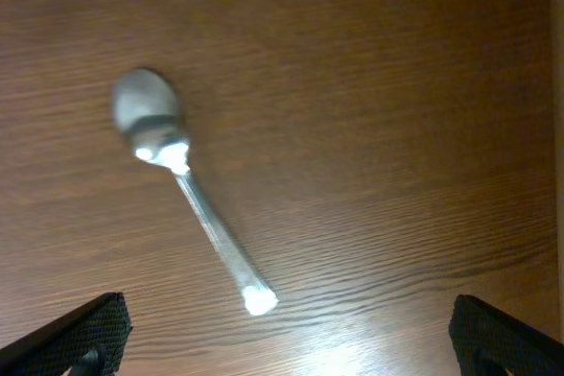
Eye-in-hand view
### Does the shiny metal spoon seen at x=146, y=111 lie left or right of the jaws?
left

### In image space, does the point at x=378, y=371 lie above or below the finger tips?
below

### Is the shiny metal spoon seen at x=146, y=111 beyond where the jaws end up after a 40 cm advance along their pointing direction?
nope

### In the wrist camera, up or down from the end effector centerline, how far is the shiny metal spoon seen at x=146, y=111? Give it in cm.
2.6 cm up

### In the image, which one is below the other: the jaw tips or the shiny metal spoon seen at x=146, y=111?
the jaw tips

